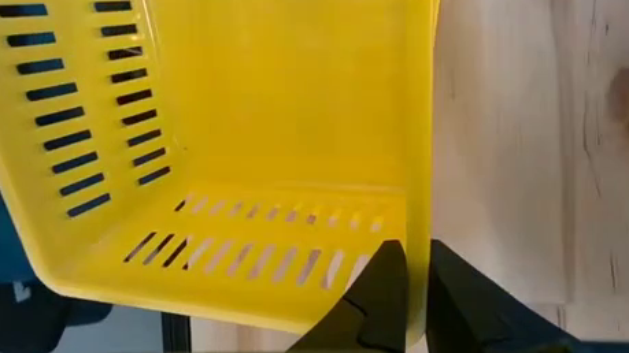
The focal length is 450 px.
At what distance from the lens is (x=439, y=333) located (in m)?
0.078

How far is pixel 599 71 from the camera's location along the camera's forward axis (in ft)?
0.649

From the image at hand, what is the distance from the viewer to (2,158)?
154 millimetres

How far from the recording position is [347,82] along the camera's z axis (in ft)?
0.618

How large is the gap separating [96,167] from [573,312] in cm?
22.5

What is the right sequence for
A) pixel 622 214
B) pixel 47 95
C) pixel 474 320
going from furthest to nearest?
pixel 622 214 → pixel 47 95 → pixel 474 320

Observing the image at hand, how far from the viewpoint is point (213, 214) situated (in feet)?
0.646

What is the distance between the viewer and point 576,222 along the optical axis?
0.203 meters

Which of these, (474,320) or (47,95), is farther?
(47,95)

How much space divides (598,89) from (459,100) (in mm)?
66

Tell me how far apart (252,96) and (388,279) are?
14.2cm

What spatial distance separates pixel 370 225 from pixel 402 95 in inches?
2.18

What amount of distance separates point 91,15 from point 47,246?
0.089 metres

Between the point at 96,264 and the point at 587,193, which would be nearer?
the point at 96,264

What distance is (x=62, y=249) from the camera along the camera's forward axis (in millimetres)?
171

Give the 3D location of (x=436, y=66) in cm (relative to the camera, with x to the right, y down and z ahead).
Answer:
(6.5, -5.8, 22.9)

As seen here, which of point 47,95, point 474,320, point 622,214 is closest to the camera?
point 474,320

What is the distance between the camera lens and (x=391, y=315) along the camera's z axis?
2.62 inches

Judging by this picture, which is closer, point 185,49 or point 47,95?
point 47,95

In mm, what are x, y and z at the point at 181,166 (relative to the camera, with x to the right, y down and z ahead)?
(-62, -5, 220)

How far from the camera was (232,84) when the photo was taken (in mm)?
206

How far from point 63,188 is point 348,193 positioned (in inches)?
4.28

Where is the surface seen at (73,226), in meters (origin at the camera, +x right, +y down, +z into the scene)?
(-0.089, 0.019, 0.176)
